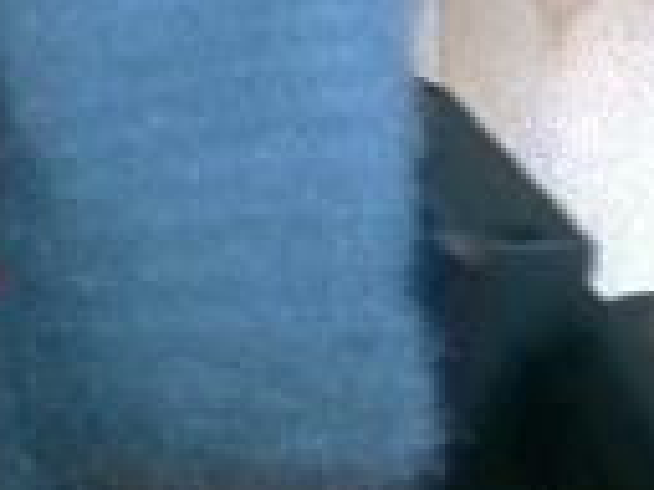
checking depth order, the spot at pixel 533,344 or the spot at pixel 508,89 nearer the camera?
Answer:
The spot at pixel 533,344
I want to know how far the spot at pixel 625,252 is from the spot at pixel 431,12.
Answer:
3.2 centimeters
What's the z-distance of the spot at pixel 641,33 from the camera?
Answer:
12.4 centimeters
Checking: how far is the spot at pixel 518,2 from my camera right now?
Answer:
12.5 centimeters
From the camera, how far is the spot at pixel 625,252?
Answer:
11.5 centimeters
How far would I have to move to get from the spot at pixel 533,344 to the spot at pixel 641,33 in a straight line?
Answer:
5.8 centimeters
